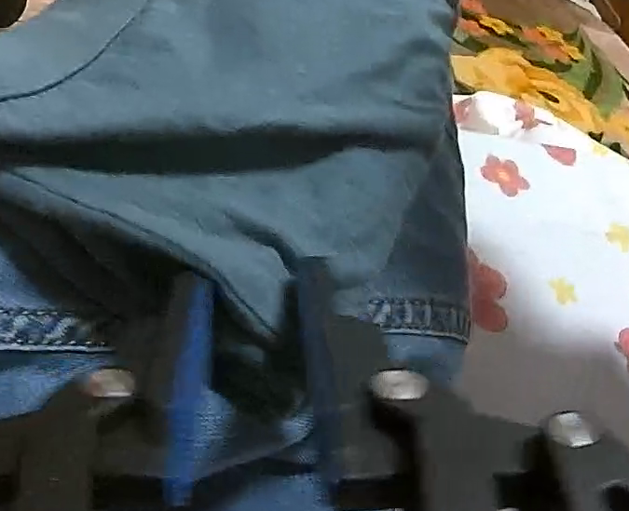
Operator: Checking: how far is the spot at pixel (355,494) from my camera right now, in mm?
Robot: 75 mm from the camera.
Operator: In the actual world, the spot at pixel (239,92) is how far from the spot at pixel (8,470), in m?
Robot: It's about 0.107 m.
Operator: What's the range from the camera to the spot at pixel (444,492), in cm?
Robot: It's roughly 6.5 cm from the lens.
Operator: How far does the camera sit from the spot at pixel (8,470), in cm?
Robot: The spot at pixel (8,470) sits about 6.6 cm away.
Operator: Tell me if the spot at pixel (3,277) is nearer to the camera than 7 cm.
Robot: No
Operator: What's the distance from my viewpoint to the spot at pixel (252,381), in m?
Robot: Somewhere near 0.121 m.
